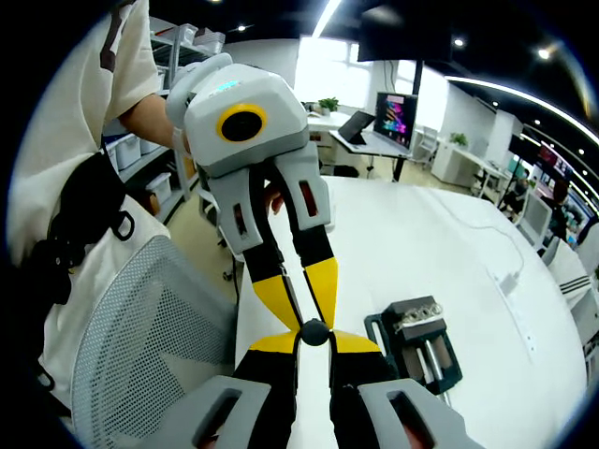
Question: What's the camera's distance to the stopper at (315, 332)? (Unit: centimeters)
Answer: 11.6

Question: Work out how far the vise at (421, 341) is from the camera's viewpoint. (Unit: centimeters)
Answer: 20.7

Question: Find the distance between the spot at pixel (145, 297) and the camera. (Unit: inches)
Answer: 5.8

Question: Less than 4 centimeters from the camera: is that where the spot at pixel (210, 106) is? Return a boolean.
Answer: False

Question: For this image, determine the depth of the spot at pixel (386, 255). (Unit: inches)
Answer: 15.0

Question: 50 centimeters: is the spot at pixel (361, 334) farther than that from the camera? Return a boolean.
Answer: False

